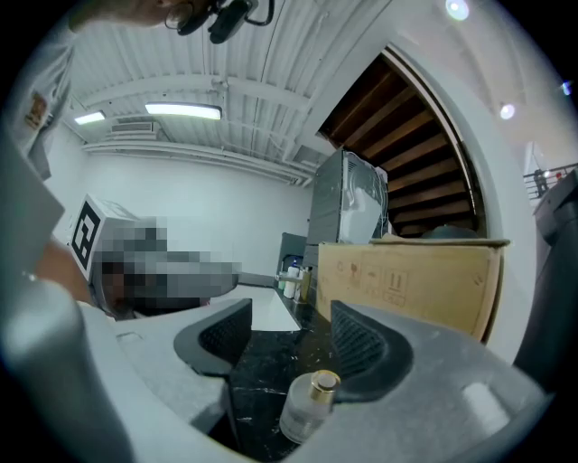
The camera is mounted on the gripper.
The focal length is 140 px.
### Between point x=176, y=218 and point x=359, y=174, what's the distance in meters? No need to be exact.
3.0 meters or so.

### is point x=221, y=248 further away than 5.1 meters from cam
no

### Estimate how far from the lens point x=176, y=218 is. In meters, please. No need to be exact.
The depth is 2.1 meters.

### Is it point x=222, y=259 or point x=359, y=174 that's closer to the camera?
It's point x=359, y=174.

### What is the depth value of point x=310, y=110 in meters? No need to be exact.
Point x=310, y=110 sits about 1.3 meters away.

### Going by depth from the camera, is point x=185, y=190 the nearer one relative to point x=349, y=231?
no

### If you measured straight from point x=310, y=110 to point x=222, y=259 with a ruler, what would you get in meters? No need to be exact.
Close to 2.7 meters.

